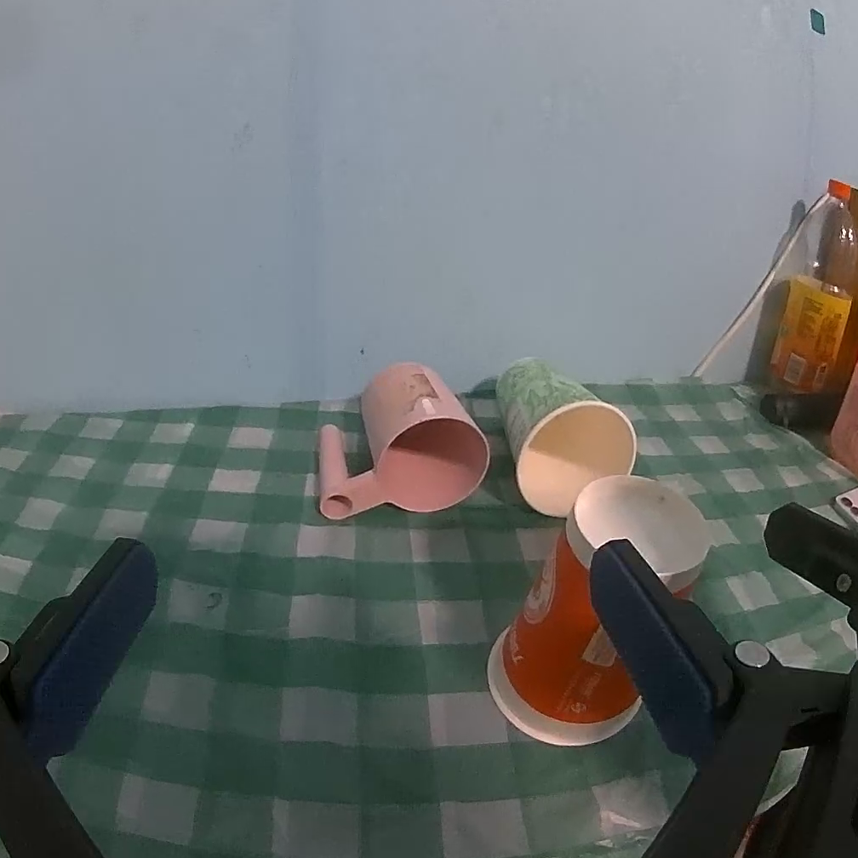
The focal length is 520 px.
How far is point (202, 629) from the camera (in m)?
0.250
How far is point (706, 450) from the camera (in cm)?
40.4
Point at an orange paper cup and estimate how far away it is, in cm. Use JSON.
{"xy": [560, 681], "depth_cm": 18.5}
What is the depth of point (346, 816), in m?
0.164
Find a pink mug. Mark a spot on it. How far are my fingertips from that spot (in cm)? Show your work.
Where the fingertips would meet: at (369, 524), depth ≈ 13.1 cm
Pink mug: at (432, 454), depth ≈ 36.3 cm
Forward = object depth - fingertip depth = 36.3 - 13.1 = 23.2 cm
Right of the fingertips ≈ 4.4 cm
Down from the fingertips ≈ 1.2 cm
Straight-line distance = √(forward² + right² + down²) = √(23.2² + 4.4² + 1.2²) = 23.6 cm
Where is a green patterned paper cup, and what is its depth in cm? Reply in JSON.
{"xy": [569, 439], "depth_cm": 37.4}
